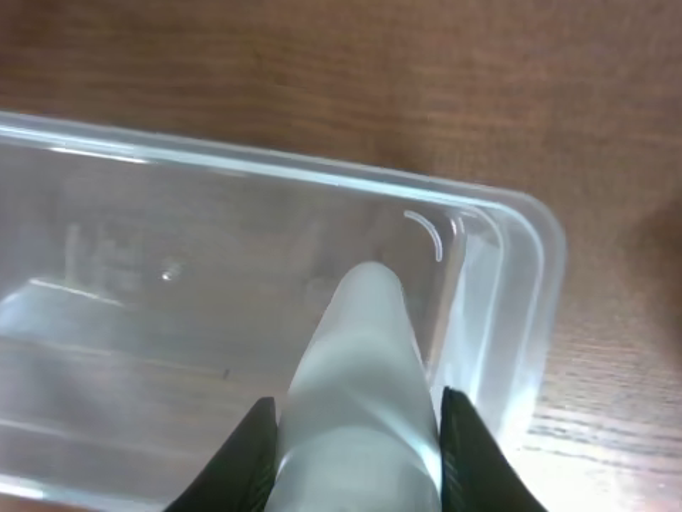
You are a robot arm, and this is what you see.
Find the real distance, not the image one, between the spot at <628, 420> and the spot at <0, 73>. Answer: about 392 mm
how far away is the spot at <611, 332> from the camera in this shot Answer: about 249 mm
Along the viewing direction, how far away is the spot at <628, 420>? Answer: about 256 mm
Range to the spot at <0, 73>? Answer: about 244 mm
